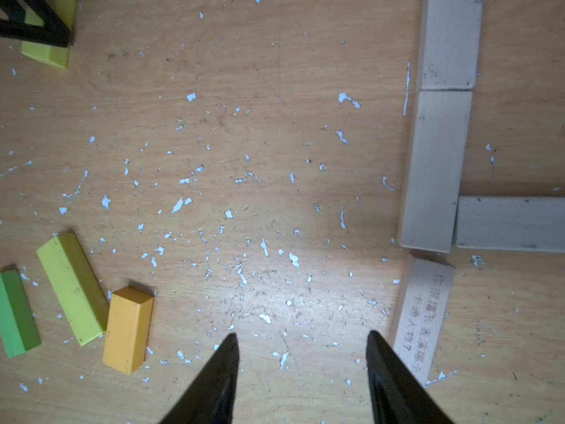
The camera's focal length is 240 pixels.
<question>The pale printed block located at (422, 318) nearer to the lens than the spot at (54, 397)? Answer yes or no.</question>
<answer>yes</answer>
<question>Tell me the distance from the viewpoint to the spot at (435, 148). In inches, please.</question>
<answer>About 5.3 inches from the camera.</answer>
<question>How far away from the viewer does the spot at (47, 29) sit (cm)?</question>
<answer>Estimated at 19.7 centimeters.</answer>
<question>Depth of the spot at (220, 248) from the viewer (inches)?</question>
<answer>Looks like 7.6 inches.</answer>
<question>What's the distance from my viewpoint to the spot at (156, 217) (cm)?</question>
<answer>20.6 centimeters, roughly.</answer>
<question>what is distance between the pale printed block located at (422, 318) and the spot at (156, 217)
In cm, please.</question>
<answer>21.1 centimeters or so.</answer>
